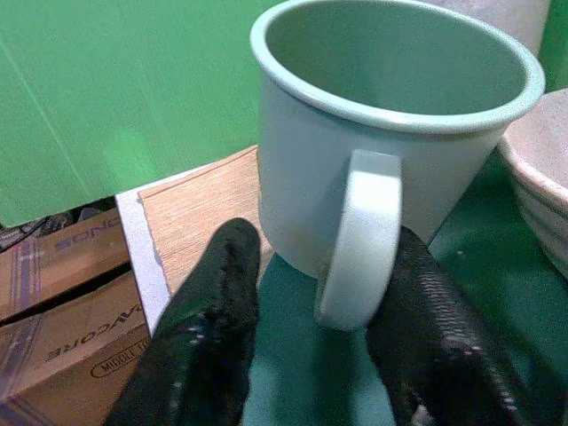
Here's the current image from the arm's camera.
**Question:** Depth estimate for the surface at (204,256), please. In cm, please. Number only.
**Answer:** 8.1

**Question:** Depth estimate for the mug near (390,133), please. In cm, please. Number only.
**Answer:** 8.2

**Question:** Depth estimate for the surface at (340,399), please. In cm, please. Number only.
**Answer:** 12.0

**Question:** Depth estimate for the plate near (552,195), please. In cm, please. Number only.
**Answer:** 10.3

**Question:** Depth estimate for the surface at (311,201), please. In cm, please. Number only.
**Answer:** 11.0

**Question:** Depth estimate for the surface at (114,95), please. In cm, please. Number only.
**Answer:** 26.2

